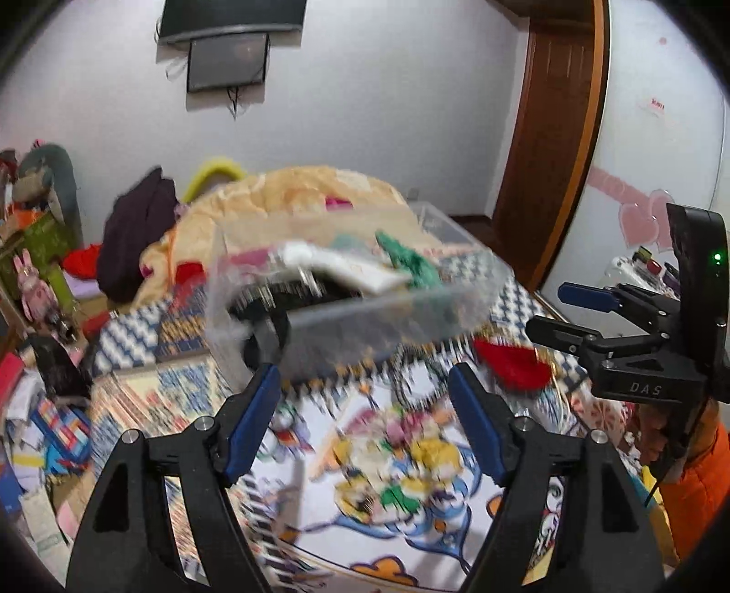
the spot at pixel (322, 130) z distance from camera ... 137.2 cm
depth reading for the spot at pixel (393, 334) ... 22.1 cm
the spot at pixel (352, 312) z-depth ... 18.2 cm
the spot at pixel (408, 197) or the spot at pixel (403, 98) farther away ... the spot at pixel (408, 197)
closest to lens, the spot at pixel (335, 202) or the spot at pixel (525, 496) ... the spot at pixel (525, 496)
